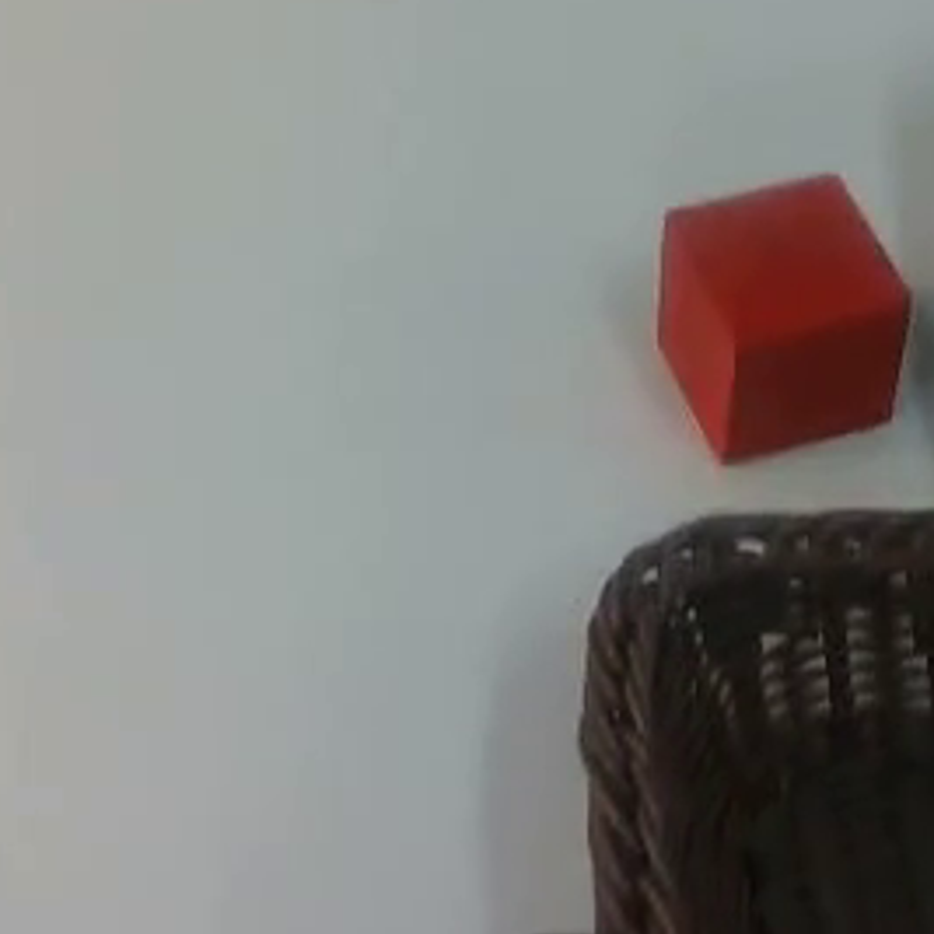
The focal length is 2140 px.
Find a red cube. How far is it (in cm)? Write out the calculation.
Position in the image: (785, 313)
Opposite edges: (751, 194), (814, 438)
Apparent size = √((814 - 751)² + (438 - 194)²) = 252 px
Actual size ≈ 6.5 cm
Depth = focal length × actual size / apparent size = 2140 × 6.5 / 252 = 55.2 cm
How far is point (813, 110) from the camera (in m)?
0.647
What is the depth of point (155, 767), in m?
0.492
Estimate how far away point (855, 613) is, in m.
0.476
